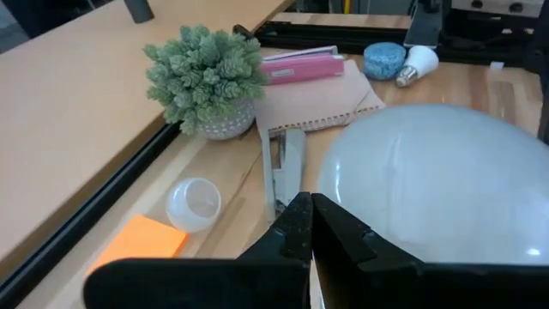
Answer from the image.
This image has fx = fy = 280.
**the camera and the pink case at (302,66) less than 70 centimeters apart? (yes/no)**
Yes.

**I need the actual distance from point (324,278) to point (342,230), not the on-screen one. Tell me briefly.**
I'd say 1.9 centimeters.

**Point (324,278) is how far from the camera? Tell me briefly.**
I'd estimate 8.1 centimeters.

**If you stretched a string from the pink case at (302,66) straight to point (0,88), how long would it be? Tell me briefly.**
Approximately 71.1 centimeters.

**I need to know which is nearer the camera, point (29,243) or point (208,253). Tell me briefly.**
The closer one is point (208,253).

